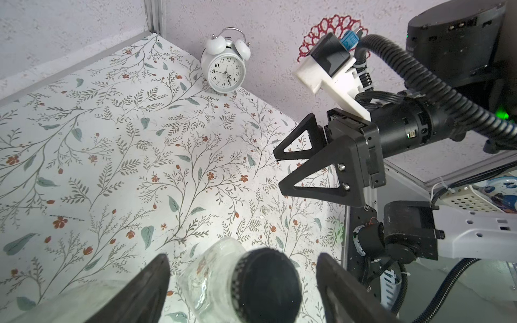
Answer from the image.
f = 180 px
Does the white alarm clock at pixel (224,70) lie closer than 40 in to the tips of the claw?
yes
